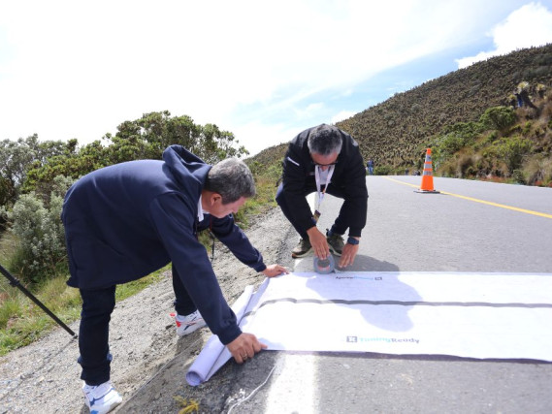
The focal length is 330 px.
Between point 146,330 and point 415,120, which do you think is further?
point 415,120

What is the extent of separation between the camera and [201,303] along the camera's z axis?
5.11ft

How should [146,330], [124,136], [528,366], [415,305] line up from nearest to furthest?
[528,366], [415,305], [146,330], [124,136]

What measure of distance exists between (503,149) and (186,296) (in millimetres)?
15178

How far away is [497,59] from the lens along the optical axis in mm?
54817

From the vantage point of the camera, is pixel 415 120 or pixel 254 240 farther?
pixel 415 120

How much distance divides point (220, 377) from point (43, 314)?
3.32 metres

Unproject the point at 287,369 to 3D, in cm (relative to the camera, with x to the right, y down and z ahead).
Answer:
(5, 78, 158)

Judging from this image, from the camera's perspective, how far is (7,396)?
2.46 meters

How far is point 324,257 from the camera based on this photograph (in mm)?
2716

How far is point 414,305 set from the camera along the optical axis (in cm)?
207

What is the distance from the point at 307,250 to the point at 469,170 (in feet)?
52.4

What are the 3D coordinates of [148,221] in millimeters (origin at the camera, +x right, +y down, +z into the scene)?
(-667, 76, 1731)

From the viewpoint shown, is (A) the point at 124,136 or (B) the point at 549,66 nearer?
(A) the point at 124,136

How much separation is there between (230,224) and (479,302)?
168 centimetres

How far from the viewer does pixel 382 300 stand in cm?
218

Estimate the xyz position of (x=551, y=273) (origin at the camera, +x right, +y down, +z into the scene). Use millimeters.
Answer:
(2069, 503, 2504)

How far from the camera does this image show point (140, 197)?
1682mm

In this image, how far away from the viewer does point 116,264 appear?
71.5 inches

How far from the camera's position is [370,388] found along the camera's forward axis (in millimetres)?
1442

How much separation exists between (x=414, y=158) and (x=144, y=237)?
140ft

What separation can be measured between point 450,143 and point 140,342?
953 inches

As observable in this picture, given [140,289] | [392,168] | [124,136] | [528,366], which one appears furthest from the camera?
[392,168]
